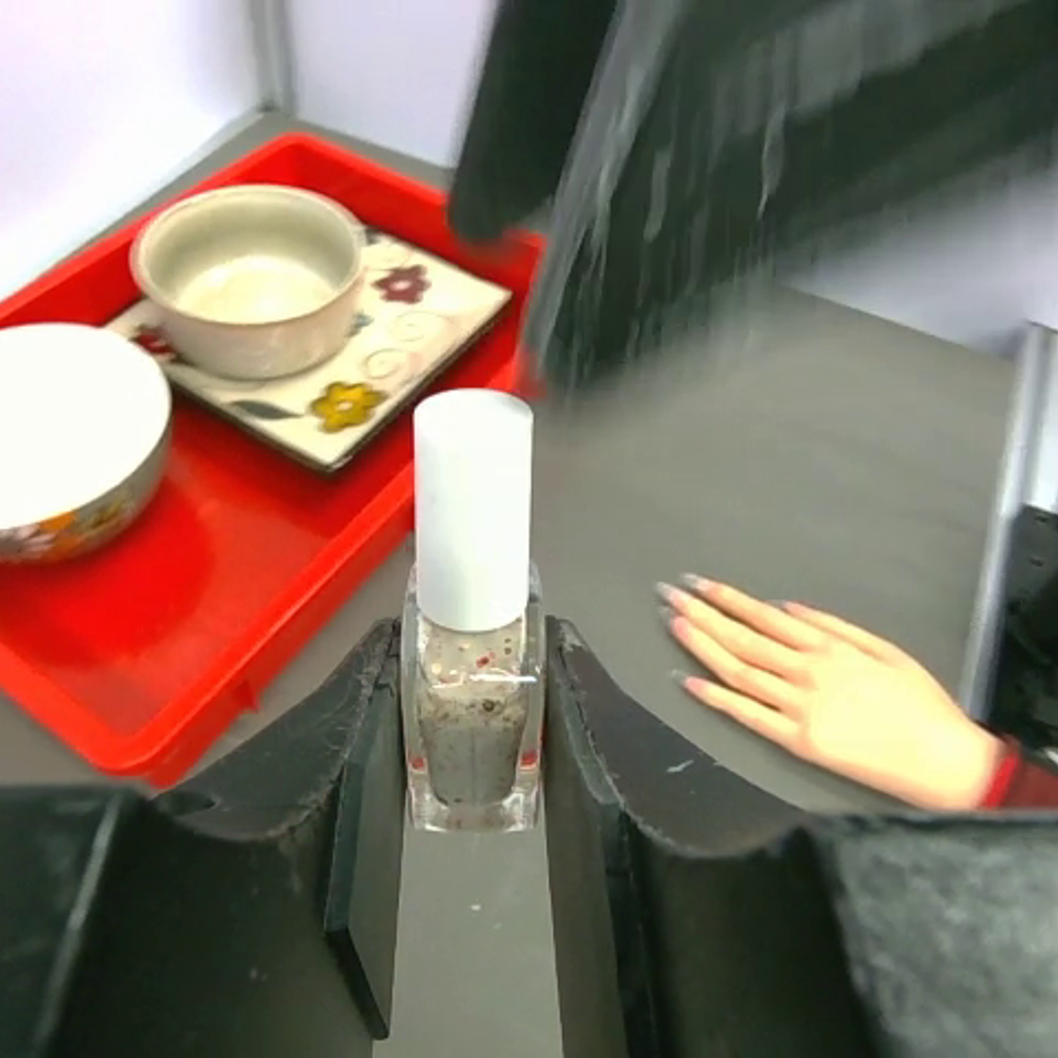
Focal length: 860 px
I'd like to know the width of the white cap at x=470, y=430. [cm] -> 1.5 cm
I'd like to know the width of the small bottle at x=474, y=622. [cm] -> 2.0 cm
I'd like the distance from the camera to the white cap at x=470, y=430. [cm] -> 10.6 cm
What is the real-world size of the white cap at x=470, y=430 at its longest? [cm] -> 3.3 cm
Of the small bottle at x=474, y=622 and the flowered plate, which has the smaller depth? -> The small bottle
